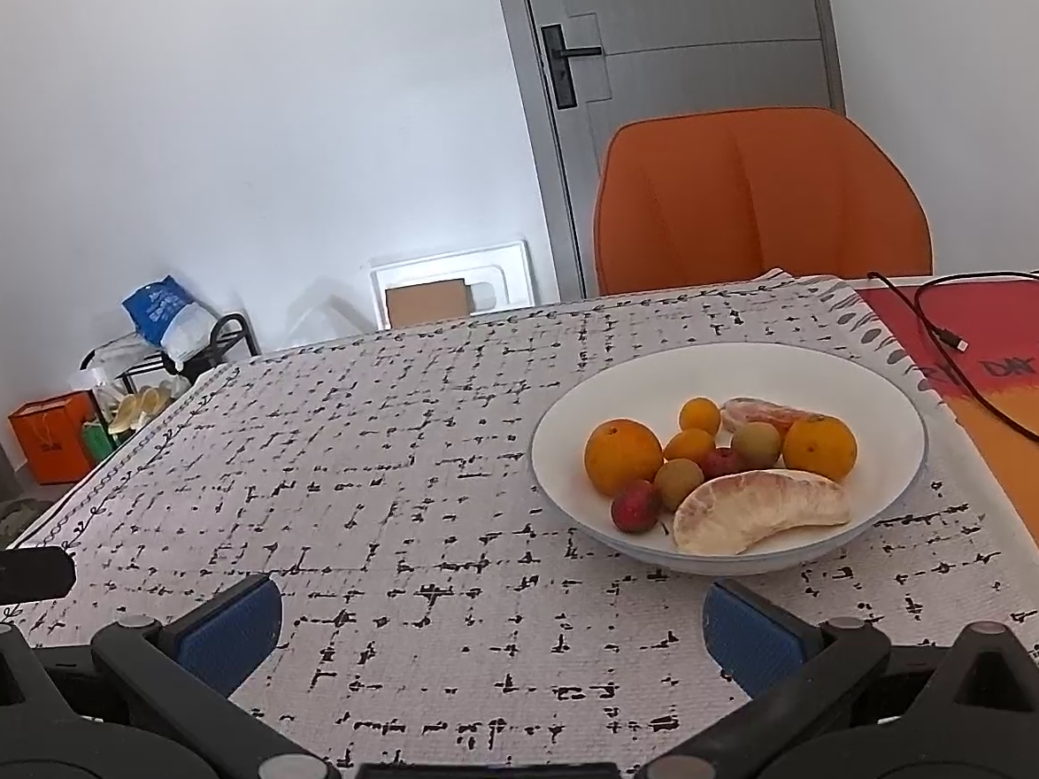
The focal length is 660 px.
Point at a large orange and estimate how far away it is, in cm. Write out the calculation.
Position in the image: (625, 451)
Edges: (585, 470), (656, 439)
Span in pixels = √((656 − 585)² + (470 − 439)²) = 77 px
Real span ≈ 4.0 cm
Depth = focal length × real span ÷ span in pixels = 660 × 4.0 ÷ 77 = 34.3 cm
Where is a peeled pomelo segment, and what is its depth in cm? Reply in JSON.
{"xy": [733, 512], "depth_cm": 28.7}
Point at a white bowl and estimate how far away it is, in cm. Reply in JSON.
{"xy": [649, 388], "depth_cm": 39.8}
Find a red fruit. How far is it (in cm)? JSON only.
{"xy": [639, 504], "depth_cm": 30.2}
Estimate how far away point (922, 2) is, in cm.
89.2
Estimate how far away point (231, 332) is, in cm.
201.6
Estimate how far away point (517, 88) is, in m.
1.628
